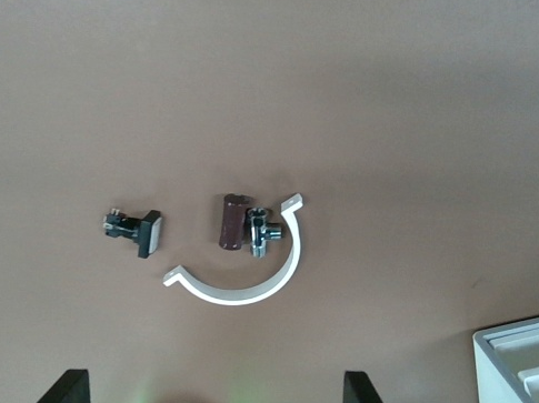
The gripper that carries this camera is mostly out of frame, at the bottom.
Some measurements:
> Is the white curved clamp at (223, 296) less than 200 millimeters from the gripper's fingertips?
no
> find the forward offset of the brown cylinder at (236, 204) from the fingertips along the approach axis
Approx. 325 millimeters.
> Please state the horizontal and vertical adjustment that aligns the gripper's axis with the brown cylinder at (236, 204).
1 millimeter to the right / 65 millimeters up.
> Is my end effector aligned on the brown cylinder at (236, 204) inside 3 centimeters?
no
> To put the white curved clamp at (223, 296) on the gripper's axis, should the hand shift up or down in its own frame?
Down.
